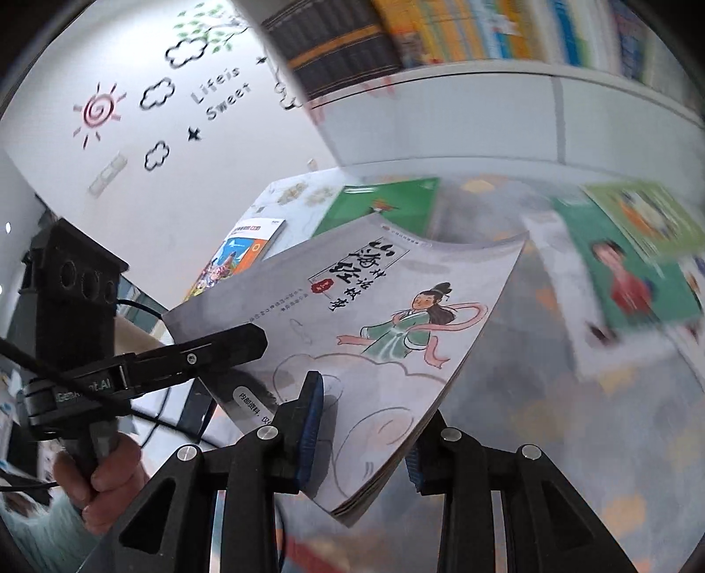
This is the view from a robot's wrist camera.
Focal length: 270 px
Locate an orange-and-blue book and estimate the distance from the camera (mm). (238, 253), 534 mm
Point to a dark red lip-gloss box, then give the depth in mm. no dark red lip-gloss box in this image
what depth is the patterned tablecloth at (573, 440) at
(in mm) ~155 mm
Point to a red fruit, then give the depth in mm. no red fruit in view
